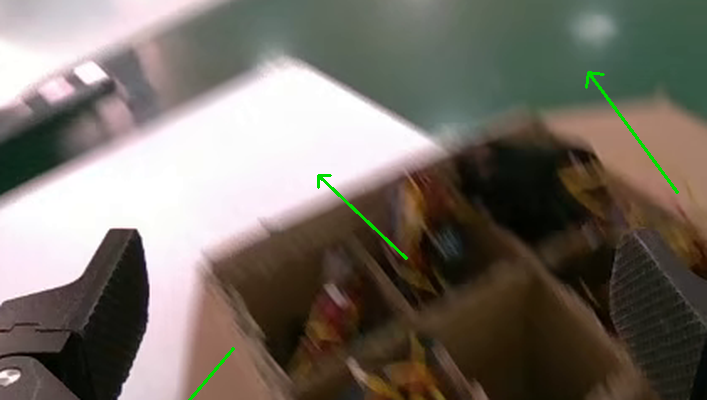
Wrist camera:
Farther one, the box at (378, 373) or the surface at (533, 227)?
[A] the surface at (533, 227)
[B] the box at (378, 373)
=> A
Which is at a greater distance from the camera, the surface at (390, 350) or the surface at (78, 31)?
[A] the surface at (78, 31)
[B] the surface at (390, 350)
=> A
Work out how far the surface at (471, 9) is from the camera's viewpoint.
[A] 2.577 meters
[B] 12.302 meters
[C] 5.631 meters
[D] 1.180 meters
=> A
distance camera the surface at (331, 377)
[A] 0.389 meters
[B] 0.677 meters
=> A
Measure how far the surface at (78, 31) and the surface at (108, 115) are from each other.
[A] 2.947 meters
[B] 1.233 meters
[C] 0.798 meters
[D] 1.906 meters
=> B
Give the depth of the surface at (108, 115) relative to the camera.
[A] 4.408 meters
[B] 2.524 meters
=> B
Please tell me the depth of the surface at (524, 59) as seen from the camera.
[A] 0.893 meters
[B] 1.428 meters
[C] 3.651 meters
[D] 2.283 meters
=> D
